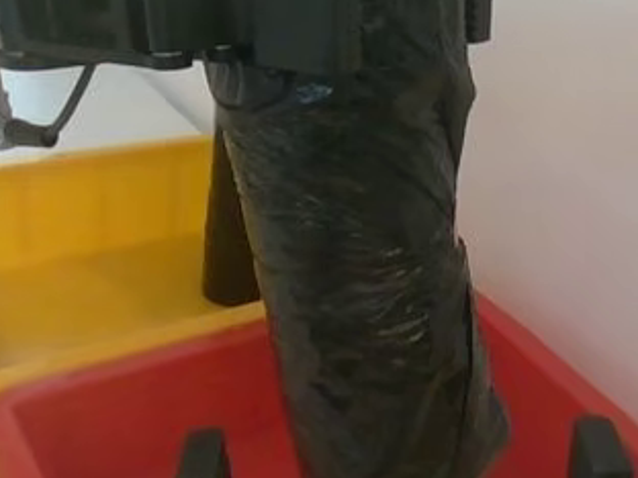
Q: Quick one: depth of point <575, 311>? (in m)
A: 0.403 m.
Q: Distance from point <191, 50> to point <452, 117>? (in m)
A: 0.047 m.
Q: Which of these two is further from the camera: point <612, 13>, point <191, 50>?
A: Point <612, 13>.
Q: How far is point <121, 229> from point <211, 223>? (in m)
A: 0.082 m.
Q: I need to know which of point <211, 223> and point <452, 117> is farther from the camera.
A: Point <211, 223>.
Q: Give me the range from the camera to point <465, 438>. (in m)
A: 0.174 m.
